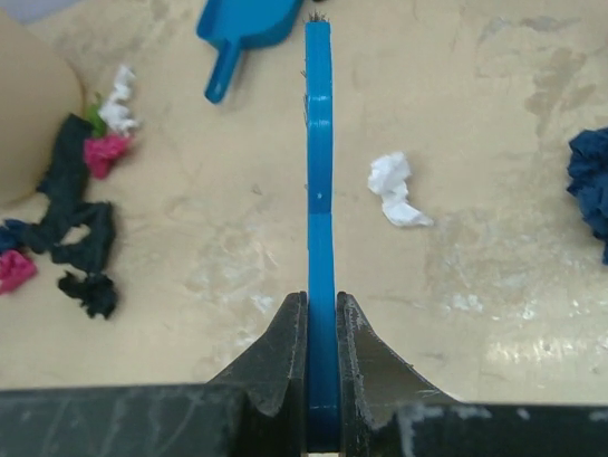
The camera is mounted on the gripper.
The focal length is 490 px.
The scene depth at the spot at pixel [233, 165] is 47 centimeters.
The scene depth at the spot at pixel [366, 64] is 44 centimeters.
The scene depth at the spot at pixel [252, 422] is 4 centimeters.
The scene depth at the spot at pixel [121, 210] is 53 centimeters.
The scene depth at the spot at pixel [452, 268] is 34 centimeters.
The scene depth at the spot at pixel [379, 203] is 39 centimeters.
The spot at pixel [281, 48] has a depth from the camera of 50 centimeters.
distance from the spot at pixel [281, 48] to the spot at pixel [121, 210] is roughly 24 centimeters
